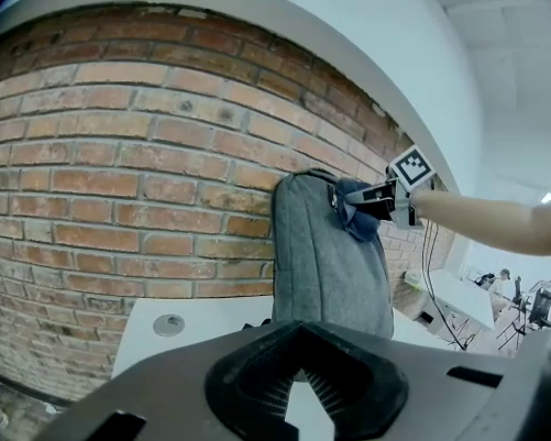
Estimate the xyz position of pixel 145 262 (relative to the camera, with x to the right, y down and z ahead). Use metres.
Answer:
(-0.298, 0.086, 0.327)

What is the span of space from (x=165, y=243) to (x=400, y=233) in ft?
3.10

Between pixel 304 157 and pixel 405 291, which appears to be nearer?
pixel 304 157

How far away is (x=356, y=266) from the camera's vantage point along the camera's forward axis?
0.27 metres

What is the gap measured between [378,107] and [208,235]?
2.233 feet

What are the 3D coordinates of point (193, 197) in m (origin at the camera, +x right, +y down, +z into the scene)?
(-0.177, -0.052, 0.345)

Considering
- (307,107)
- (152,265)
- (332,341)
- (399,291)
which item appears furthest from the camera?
(399,291)

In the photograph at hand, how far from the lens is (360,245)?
0.31 metres

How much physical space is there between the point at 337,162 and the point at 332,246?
0.985 ft

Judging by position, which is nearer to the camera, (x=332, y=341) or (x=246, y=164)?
(x=332, y=341)

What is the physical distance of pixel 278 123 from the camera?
0.38 m

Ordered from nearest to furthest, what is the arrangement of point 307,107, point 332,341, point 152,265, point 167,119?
1. point 332,341
2. point 167,119
3. point 152,265
4. point 307,107

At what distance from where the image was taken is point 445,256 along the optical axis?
1306 mm

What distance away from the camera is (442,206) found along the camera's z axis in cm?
22.0

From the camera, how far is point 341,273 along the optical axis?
24.4 centimetres

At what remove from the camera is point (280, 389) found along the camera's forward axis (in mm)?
69

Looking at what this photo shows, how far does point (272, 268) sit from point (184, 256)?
0.23 metres

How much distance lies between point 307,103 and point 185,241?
44.7cm

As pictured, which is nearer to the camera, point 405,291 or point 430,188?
point 430,188

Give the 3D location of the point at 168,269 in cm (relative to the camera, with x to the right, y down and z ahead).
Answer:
(-25.4, 10.9, 35.1)

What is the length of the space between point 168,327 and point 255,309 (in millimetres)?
211

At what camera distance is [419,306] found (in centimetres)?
131.2

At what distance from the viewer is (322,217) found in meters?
0.32
